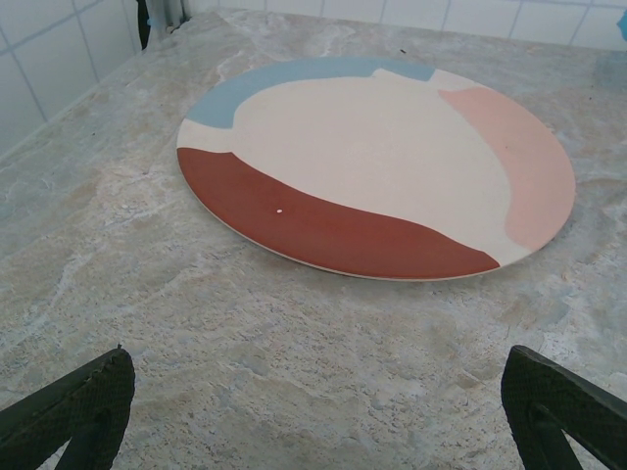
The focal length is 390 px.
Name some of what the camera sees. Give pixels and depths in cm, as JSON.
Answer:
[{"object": "plate", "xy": [392, 166], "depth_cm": 23.8}]

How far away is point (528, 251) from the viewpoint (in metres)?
0.188

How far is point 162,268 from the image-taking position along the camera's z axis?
0.585 feet

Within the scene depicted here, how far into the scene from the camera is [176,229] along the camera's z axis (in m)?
0.197

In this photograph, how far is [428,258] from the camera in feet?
0.598

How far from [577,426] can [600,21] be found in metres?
0.530

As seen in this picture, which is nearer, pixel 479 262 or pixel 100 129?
pixel 479 262

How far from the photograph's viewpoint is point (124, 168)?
9.09 inches

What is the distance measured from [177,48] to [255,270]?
0.955 feet

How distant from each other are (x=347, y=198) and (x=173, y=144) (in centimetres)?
12.3

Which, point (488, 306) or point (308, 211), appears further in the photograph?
point (308, 211)

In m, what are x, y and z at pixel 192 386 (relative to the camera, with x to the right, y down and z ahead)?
(-0.044, 0.055, 0.141)

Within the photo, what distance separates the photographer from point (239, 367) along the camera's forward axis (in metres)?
0.147

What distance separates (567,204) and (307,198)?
0.485ft

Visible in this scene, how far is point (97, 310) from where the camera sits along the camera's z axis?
0.529ft

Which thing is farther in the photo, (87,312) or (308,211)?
(308,211)

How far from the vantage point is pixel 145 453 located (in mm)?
124

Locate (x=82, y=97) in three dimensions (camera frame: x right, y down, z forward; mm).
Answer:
(-227, -138, 375)
